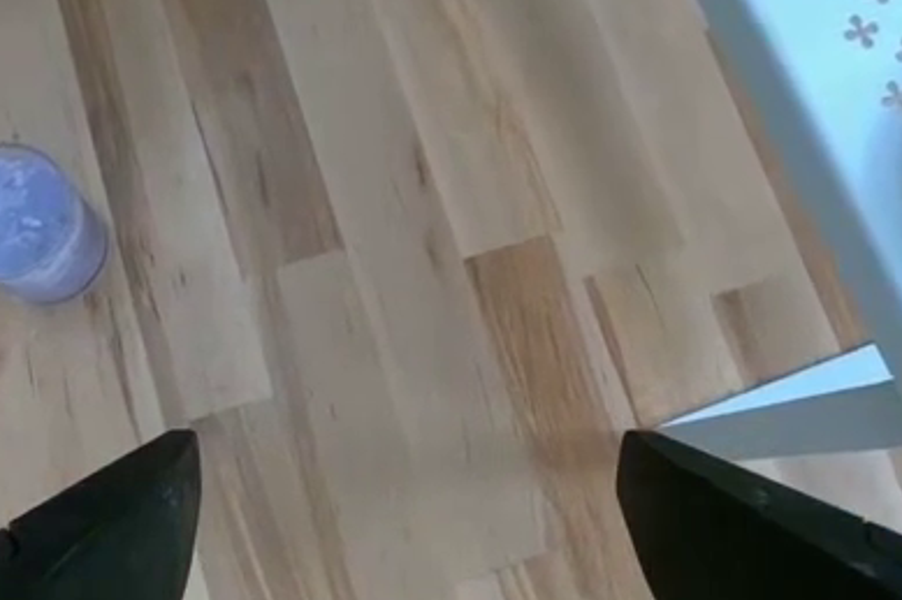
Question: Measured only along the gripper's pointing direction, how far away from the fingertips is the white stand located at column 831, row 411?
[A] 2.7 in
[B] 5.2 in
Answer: [A] 2.7 in

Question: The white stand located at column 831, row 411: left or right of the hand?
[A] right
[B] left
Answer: [A] right

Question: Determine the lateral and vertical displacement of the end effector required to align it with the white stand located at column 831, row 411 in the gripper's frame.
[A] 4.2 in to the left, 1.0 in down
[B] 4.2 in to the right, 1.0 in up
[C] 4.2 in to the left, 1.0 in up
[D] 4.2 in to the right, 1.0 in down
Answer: [D] 4.2 in to the right, 1.0 in down

